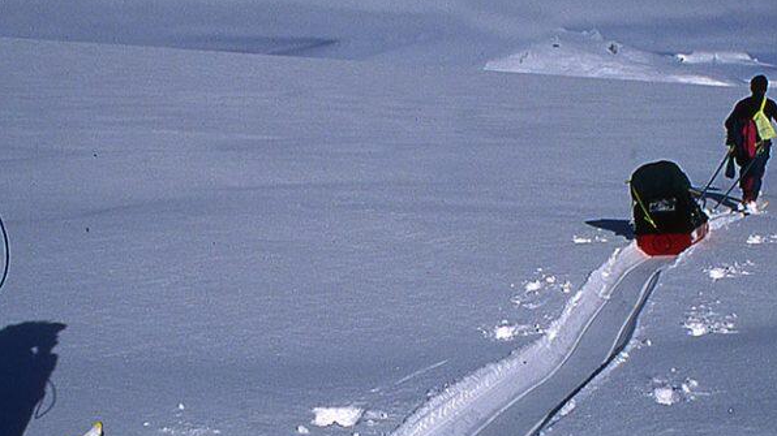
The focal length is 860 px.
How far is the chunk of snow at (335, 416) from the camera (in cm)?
368.4
